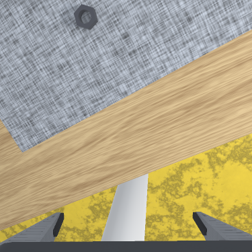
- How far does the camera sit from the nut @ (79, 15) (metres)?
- Looking through the camera, the nut @ (79, 15) is about 0.312 m away.
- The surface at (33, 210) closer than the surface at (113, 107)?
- no
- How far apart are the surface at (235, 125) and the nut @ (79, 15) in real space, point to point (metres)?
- distance from the surface at (235, 125) to the nut @ (79, 15) is roughly 0.254 m
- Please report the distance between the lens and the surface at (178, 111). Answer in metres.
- Measured from the camera, the surface at (178, 111) is 0.339 m away.
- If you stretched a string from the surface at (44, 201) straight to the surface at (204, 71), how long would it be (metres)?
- The surface at (204, 71) lies at a distance from the surface at (44, 201) of about 0.324 m.
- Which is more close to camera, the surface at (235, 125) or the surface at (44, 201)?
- Of the surface at (235, 125) and the surface at (44, 201), the camera is closer to the surface at (235, 125).
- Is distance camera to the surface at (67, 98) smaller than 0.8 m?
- yes
